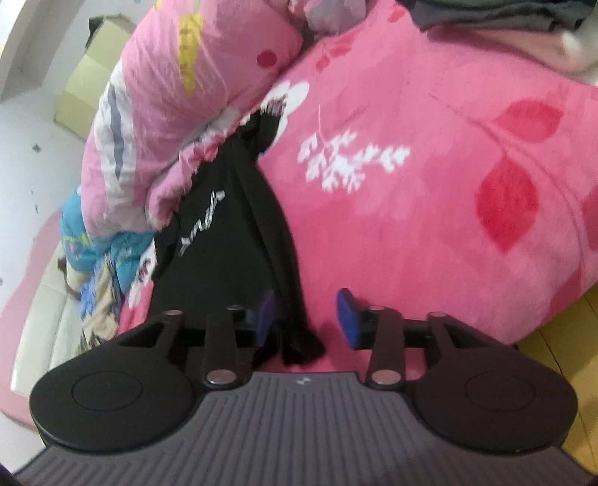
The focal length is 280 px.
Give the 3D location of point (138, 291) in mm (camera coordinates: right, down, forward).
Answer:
(-476, 171, 692)

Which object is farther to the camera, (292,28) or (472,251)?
(292,28)

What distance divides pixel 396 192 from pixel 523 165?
10.2 cm

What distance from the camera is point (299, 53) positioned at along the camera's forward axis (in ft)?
1.77

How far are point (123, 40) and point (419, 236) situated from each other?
2.53 meters

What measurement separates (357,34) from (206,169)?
43.0 centimetres

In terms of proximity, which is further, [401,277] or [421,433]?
[401,277]

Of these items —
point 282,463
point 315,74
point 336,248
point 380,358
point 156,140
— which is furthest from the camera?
point 156,140

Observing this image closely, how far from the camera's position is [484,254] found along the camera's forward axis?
0.14 m

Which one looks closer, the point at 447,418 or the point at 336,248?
the point at 447,418

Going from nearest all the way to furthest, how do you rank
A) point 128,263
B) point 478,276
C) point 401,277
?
point 478,276 < point 401,277 < point 128,263

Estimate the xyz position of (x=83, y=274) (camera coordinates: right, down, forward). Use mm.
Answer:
(-982, 189, 946)

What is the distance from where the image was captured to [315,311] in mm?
211

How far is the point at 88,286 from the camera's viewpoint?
835mm

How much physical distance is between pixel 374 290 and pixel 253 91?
21.18 inches

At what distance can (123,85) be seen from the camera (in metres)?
0.48

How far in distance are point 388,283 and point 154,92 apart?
0.62m

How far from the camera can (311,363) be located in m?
0.18

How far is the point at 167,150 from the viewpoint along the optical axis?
0.61 meters

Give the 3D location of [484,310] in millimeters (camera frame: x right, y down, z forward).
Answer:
(96, 41, 121)

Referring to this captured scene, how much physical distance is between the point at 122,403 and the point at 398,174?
0.743ft

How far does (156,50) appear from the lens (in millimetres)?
449

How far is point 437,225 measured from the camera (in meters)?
0.17
